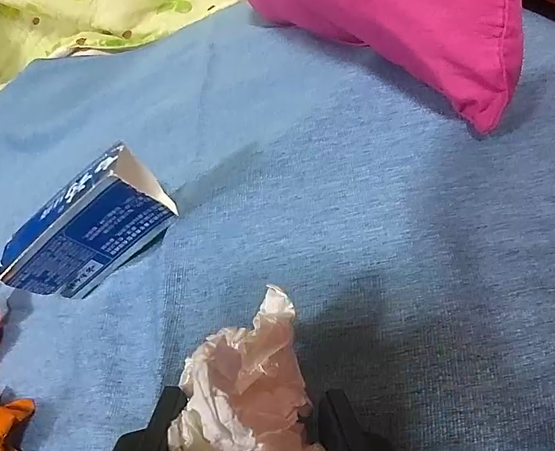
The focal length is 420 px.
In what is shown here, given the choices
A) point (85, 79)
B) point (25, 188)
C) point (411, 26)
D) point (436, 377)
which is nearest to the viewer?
point (436, 377)

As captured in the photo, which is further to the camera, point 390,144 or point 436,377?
point 390,144

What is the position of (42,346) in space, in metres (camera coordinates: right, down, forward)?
(-0.148, 0.072, 0.222)

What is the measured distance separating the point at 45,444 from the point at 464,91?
282 mm

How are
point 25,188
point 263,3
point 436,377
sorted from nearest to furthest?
point 436,377, point 263,3, point 25,188

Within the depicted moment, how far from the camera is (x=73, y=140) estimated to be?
42.9 centimetres

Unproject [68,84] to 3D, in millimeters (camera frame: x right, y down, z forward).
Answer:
(-307, -225, 543)

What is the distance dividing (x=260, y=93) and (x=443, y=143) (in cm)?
14.1

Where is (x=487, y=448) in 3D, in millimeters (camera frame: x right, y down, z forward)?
(68, 67, 104)

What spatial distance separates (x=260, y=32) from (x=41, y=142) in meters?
0.327

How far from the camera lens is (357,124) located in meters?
0.225

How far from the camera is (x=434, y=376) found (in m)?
0.128

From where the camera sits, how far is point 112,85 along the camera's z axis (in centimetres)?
49.4

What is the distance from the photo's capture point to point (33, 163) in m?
0.466

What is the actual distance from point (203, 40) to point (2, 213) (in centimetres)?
31.0

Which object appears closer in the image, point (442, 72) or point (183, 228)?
point (442, 72)

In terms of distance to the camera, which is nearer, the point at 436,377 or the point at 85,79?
the point at 436,377

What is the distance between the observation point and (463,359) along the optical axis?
0.418 feet

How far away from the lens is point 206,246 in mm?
205

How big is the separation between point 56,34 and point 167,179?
812mm

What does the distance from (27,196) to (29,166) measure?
0.309 ft

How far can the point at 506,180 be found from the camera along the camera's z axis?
6.74 inches

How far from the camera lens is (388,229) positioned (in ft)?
0.578
